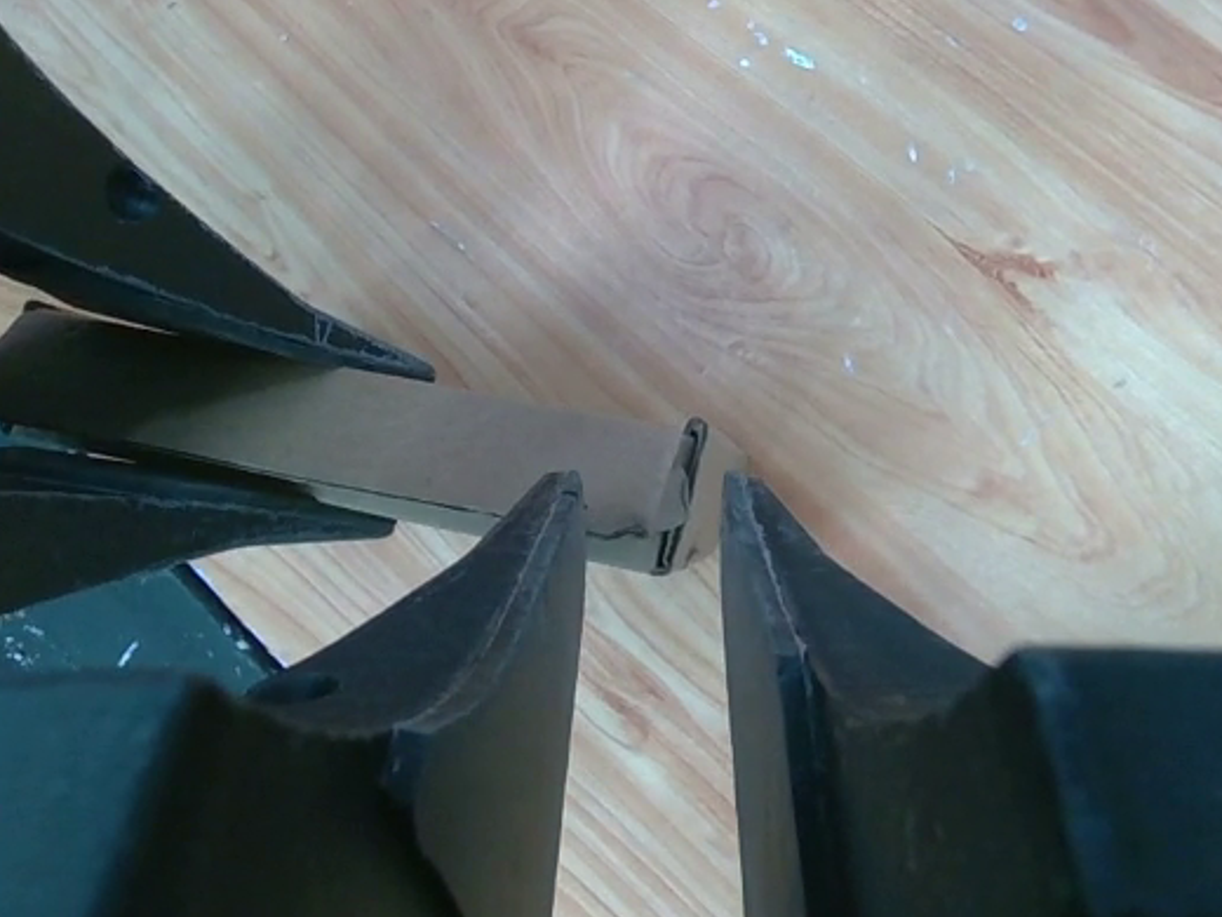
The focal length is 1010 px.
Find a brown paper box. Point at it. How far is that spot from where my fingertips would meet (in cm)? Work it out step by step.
Where the fingertips would meet: pixel (609, 507), depth ≈ 14.9 cm
Brown paper box: pixel (414, 450), depth ≈ 16.3 cm
Forward = object depth − fingertip depth = 16.3 − 14.9 = 1.4 cm
Right of the fingertips ≈ -3.2 cm
Down from the fingertips ≈ -0.7 cm
Total distance = √(forward² + right² + down²) = √(1.4² + (-3.2)² + (-0.7)²) = 3.6 cm
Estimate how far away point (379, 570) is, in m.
0.269
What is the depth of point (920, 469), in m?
0.242
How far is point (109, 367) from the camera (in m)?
0.174
